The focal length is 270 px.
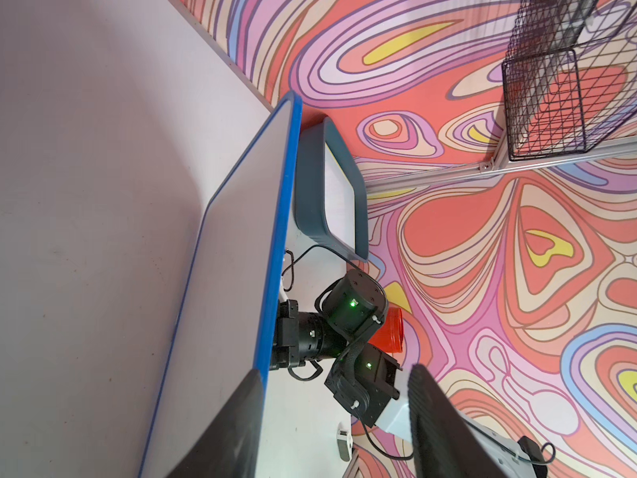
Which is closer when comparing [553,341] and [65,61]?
[65,61]

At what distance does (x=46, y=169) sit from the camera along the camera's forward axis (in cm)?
19.4

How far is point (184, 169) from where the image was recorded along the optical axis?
301mm

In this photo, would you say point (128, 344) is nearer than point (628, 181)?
Yes

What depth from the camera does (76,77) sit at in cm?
21.4

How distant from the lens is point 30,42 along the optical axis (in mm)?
191

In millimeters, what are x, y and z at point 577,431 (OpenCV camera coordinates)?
(582, 404, 587)

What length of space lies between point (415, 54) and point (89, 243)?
0.49 metres

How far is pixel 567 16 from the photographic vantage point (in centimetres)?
32.4

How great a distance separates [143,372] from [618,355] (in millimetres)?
903

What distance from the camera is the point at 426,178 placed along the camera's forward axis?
810mm

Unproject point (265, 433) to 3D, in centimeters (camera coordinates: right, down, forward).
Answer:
(-7.5, 26.4, 39.2)

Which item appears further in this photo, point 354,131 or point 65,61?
point 354,131

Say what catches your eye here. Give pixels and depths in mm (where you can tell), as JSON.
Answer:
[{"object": "board", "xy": [230, 248]}, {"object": "teal storage box", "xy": [309, 194], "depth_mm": 508}]

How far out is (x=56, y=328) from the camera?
19.2cm

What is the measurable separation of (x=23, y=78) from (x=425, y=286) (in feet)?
2.66

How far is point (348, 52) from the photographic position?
421mm

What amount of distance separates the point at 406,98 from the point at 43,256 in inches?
22.18
